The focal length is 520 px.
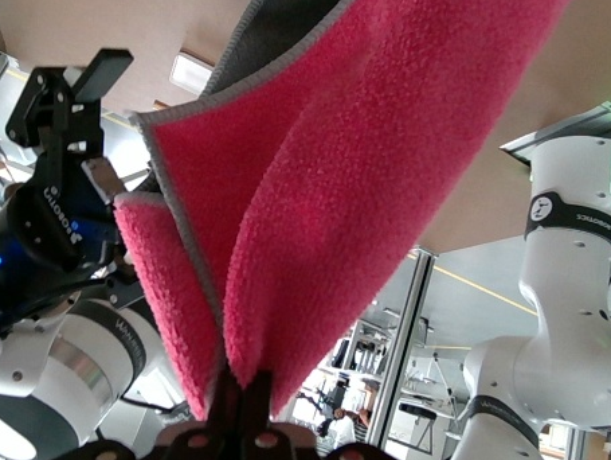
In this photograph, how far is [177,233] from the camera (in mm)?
172

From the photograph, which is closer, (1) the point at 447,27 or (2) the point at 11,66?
(1) the point at 447,27

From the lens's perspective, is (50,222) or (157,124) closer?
(157,124)

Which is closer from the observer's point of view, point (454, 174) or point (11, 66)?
point (454, 174)

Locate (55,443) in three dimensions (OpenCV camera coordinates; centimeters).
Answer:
(-18.6, 15.9, 38.2)

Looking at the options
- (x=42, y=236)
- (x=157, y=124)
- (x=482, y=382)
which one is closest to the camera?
(x=157, y=124)

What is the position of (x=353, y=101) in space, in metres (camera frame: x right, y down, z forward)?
(0.014, -0.038, 0.154)

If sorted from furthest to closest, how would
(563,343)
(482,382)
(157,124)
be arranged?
(482,382)
(563,343)
(157,124)

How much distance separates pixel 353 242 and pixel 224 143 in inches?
2.36

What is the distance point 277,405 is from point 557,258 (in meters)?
0.655

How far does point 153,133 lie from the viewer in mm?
174

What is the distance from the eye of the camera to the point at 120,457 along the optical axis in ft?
0.361

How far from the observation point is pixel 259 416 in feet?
0.431

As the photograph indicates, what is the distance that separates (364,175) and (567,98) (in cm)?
66.7

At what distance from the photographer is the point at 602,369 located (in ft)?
2.012

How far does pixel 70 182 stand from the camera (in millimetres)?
339

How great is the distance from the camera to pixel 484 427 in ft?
2.163

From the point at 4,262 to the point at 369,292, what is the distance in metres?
0.284

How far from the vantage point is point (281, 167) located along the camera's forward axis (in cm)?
15.3

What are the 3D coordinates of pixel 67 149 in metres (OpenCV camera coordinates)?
(-0.158, -0.053, 0.337)

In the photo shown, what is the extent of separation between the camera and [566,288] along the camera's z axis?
2.257ft

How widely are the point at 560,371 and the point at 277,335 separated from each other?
582mm
